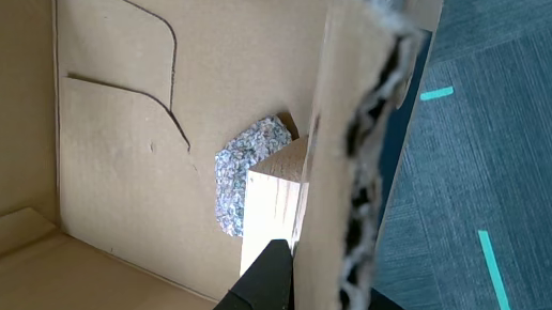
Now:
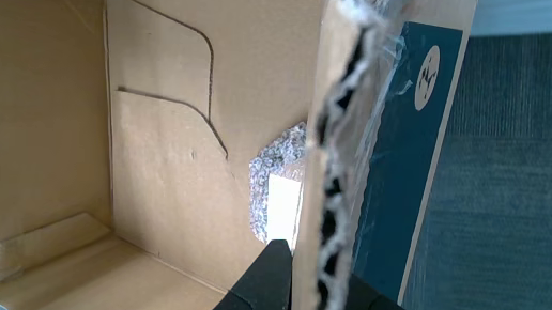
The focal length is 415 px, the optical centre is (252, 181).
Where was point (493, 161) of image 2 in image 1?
out of view
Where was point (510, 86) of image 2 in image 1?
out of view
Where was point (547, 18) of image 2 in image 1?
out of view
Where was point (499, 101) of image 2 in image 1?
out of view
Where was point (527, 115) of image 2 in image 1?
out of view
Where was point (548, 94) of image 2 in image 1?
out of view
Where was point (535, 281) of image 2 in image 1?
out of view
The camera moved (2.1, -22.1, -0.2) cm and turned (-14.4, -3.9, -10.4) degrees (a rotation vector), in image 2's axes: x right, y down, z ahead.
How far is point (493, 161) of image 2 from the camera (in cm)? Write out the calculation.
In image 1: out of view, so can't triangulate
Depth ≈ 21.8 cm
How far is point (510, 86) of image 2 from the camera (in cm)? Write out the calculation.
In image 1: out of view, so can't triangulate
Depth ≈ 21.4 cm
